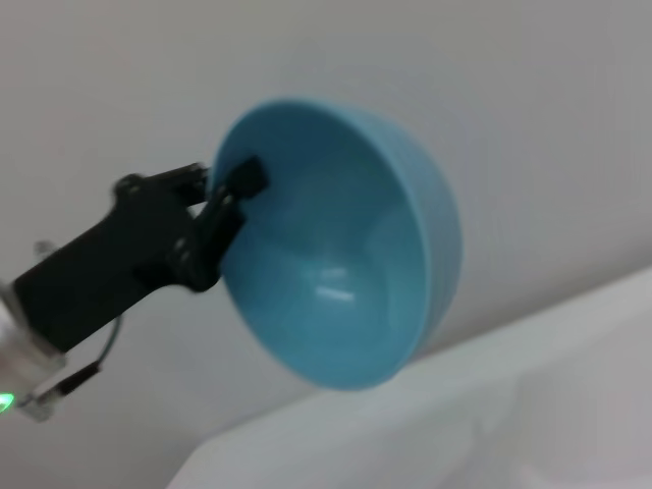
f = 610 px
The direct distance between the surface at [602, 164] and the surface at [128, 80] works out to 17 in.
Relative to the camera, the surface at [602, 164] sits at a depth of 20 in.
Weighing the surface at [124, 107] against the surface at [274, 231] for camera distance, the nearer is the surface at [274, 231].
